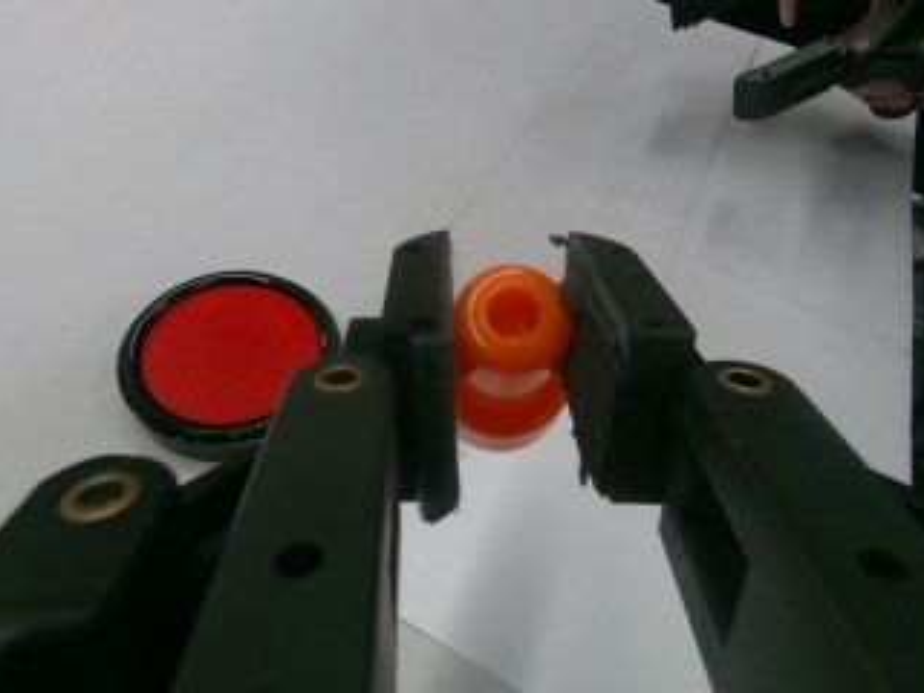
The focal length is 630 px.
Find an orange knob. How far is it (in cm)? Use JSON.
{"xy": [512, 324], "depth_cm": 10.8}
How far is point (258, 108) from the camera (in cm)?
29.9
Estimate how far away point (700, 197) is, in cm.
31.0
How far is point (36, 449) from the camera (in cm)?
18.5
